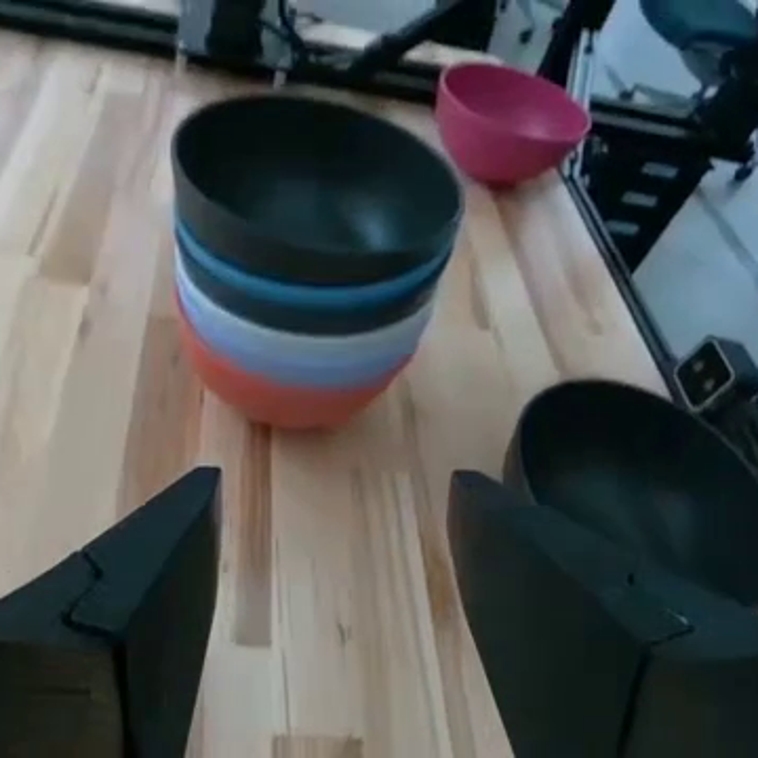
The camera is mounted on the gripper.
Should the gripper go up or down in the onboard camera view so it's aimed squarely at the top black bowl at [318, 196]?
up
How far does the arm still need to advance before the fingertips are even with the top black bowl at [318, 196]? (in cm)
about 33.5 cm
